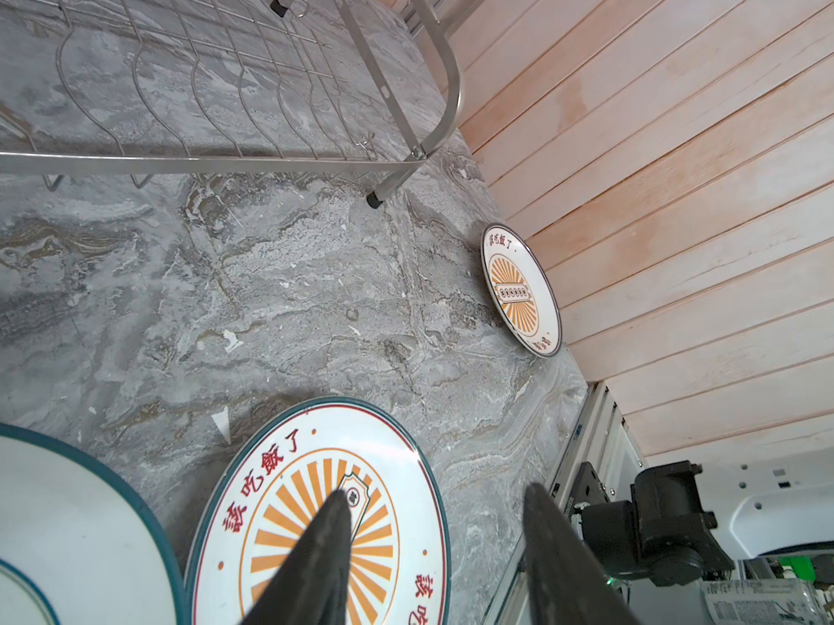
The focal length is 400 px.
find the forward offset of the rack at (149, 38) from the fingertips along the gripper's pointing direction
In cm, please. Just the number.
28.0
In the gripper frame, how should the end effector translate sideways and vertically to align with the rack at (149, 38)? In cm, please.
21.6 left; 10.3 up
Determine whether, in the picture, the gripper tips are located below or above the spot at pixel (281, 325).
below
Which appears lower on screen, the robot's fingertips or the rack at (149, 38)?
the robot's fingertips
